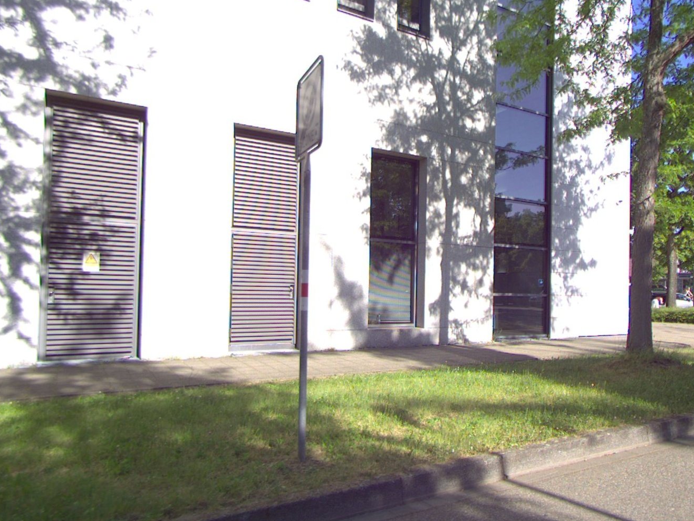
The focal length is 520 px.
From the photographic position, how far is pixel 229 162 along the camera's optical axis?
10.2 meters

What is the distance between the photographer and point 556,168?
46.5ft

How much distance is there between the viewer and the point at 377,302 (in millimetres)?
34370

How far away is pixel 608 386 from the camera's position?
6.71 m

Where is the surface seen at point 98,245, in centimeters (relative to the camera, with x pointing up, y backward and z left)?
(24, -907, 420)

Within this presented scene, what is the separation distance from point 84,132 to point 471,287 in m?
8.71

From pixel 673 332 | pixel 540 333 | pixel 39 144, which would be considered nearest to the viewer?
pixel 39 144

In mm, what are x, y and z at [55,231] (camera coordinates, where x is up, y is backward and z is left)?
(454, -8806, 4777)

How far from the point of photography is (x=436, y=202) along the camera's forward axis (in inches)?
478

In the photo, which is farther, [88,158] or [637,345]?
[88,158]

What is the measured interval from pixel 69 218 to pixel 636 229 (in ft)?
30.9

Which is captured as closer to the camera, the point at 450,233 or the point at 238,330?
the point at 238,330

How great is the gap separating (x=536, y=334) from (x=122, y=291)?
33.3ft

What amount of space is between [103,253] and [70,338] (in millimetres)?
1464

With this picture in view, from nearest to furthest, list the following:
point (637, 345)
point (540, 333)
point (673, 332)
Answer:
point (637, 345) < point (540, 333) < point (673, 332)

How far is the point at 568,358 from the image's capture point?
30.2 feet

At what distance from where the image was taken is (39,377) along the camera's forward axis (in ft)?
24.7

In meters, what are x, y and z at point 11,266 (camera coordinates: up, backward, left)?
(-0.10, -8.26, 5.13)

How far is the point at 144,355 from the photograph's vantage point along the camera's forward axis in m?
9.08

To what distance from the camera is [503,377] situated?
7464mm

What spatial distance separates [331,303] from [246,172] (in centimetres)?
304

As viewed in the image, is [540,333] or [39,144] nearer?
[39,144]

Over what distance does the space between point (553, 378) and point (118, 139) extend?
26.5 ft
